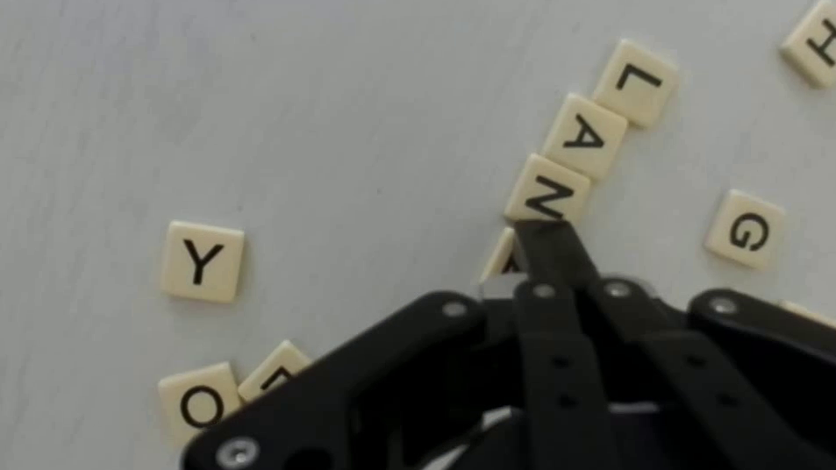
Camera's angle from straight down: 13 deg
